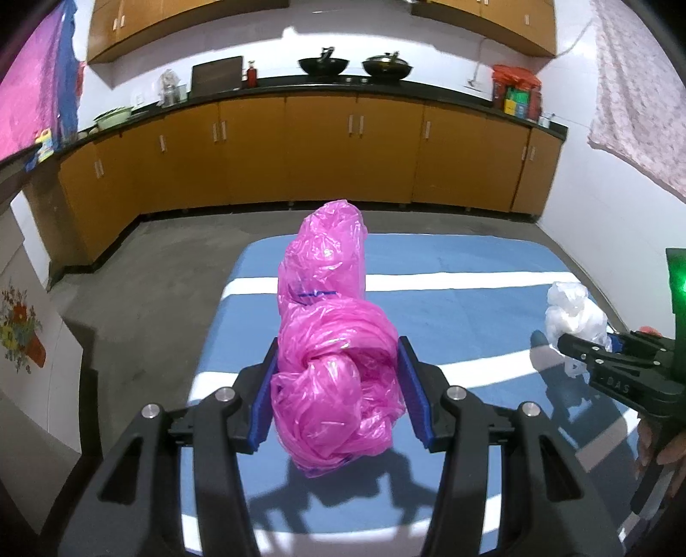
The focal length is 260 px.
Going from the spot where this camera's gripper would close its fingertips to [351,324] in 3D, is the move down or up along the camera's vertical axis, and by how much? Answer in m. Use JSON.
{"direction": "up", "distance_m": 0.018}

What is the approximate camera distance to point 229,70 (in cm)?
127.7

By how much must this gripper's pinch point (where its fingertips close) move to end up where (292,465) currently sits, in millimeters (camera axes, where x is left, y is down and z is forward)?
(34, 95, 18)

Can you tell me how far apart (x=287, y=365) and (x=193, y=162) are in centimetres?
162.1

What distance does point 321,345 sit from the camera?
93 mm

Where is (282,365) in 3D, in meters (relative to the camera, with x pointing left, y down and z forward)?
(0.023, 0.033, 0.096)

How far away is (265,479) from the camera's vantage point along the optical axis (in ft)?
0.452

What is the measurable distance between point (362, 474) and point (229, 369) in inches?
5.59

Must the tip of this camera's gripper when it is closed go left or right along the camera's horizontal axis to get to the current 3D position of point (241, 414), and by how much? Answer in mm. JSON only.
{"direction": "left", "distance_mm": 29}

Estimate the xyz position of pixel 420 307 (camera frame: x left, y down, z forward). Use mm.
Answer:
(-85, 30, 277)

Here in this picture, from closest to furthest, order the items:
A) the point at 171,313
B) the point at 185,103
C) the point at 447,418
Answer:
the point at 447,418 < the point at 171,313 < the point at 185,103

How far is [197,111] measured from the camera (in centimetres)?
107.0

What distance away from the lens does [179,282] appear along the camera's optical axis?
105.6cm

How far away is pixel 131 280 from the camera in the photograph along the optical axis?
104.3 cm

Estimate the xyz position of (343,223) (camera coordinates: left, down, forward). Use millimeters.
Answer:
(-1, -31, 144)

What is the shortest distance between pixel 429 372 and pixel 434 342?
0.556 ft

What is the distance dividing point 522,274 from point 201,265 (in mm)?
1256

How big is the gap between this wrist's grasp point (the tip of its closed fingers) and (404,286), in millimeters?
190

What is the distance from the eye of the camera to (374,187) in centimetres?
148.5

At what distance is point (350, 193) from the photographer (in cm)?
150.4

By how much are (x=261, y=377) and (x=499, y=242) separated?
443 mm

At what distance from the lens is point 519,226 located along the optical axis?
1613 mm

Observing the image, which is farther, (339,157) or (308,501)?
(339,157)

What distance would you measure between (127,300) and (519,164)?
242.6 cm

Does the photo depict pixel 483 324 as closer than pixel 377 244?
Yes

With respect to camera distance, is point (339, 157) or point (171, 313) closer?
point (171, 313)

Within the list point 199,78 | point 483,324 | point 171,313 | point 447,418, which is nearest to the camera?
point 447,418
